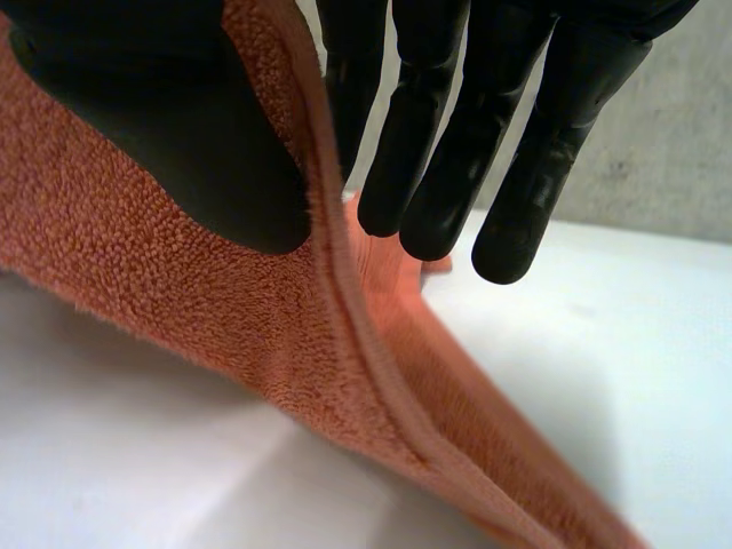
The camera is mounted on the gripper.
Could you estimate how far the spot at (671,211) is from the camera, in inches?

About 20.9 in

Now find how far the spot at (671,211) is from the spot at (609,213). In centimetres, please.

About 6.6 cm

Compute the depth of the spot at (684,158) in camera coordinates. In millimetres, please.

About 513 mm

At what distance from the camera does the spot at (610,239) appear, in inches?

About 20.1 in

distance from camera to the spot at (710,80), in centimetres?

About 48.5 cm

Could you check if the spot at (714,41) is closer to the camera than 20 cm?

No

